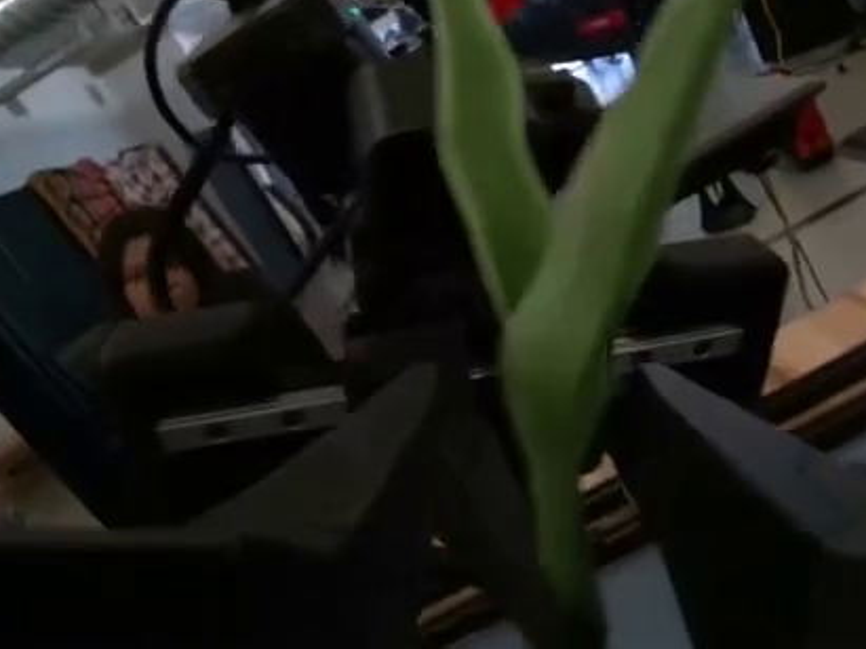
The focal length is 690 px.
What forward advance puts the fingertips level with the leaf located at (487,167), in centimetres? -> 2.4 cm.
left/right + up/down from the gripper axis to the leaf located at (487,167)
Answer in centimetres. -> Left: 0.9 cm; up: 3.1 cm.
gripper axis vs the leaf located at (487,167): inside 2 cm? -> no
